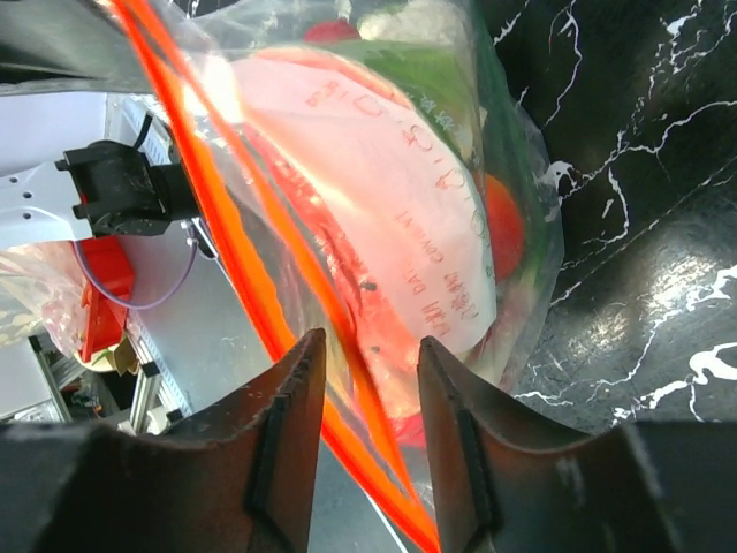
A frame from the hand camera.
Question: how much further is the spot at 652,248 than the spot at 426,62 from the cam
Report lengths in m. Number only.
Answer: 0.086

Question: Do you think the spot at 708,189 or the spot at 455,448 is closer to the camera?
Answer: spot at 455,448

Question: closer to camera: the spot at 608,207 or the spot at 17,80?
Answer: spot at 17,80

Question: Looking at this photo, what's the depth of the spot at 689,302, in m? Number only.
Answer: 0.236

